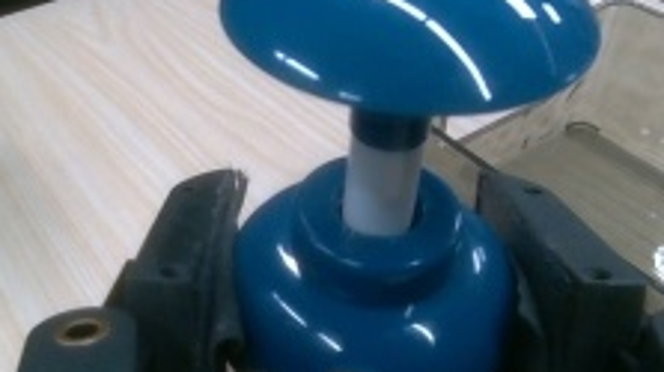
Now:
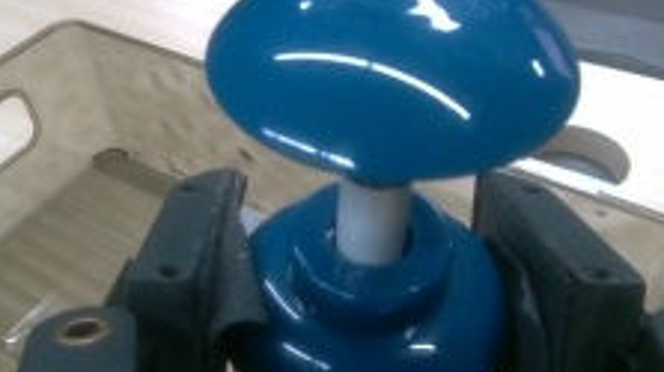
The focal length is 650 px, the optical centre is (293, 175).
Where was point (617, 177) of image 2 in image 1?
out of view
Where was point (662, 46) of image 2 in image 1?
out of view
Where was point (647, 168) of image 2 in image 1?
out of view
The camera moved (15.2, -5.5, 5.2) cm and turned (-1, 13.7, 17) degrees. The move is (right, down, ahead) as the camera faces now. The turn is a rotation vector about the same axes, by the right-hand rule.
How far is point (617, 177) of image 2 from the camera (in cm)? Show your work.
In image 1: out of view, so can't triangulate
Depth by eye ≈ 31.1 cm
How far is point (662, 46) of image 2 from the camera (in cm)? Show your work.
In image 1: out of view, so can't triangulate
Depth by eye ≈ 147.8 cm
